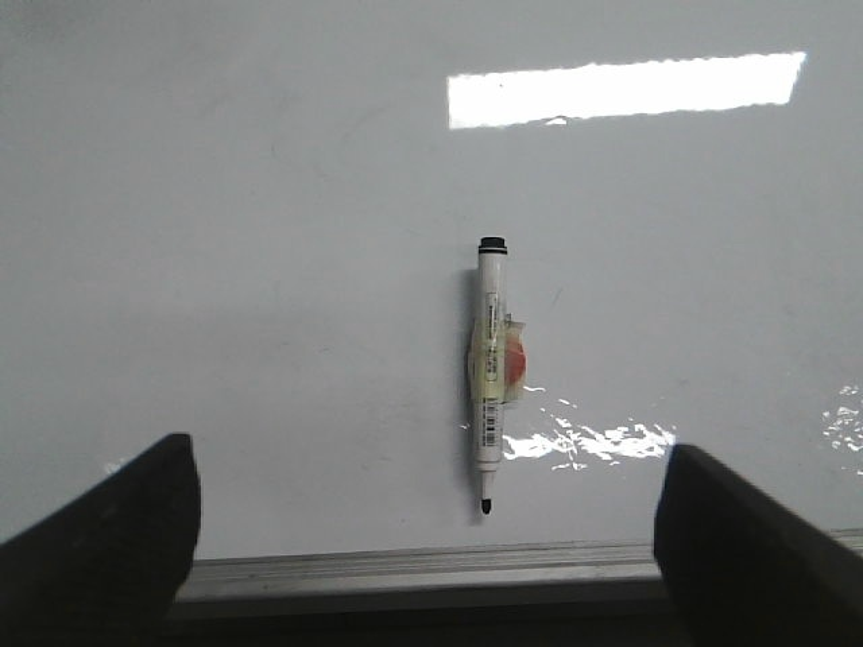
Counting only the direction the gripper points, the white uncapped marker near 486,379 is ahead of the jaw tips by 195mm.
Horizontally, the white uncapped marker near 486,379 is offset from the gripper to the right.
